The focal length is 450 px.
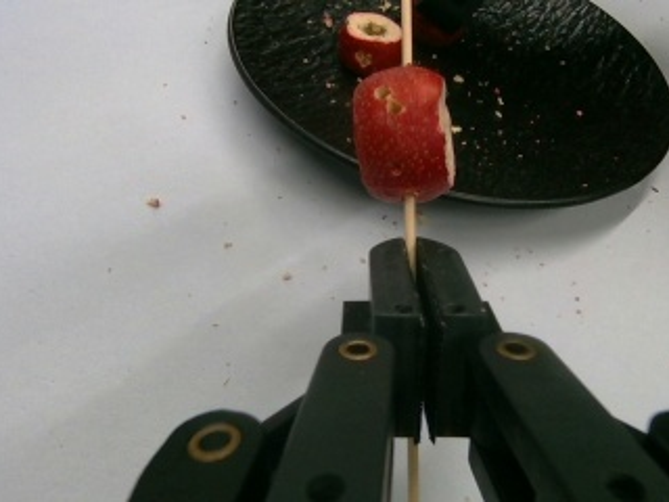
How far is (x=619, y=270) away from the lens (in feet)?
0.55

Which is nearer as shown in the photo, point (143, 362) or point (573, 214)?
point (143, 362)

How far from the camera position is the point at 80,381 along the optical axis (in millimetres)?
127

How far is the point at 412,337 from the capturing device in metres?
0.08

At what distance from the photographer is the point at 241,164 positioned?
0.590ft

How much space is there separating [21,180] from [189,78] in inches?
3.21

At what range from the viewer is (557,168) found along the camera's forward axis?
6.78 inches

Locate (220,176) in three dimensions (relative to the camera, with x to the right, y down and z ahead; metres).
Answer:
(-0.043, -0.028, 0.175)

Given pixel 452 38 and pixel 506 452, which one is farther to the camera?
pixel 452 38

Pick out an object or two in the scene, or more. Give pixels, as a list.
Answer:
- skewer (408, 220)

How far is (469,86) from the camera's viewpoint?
211 millimetres

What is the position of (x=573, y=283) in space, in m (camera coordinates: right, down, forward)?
(0.088, 0.012, 0.161)

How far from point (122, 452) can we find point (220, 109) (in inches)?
5.42

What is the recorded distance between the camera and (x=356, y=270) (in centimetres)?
15.6

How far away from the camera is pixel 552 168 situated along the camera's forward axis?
0.565ft

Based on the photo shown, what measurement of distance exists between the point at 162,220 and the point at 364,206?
0.239 ft

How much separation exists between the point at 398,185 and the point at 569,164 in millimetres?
121
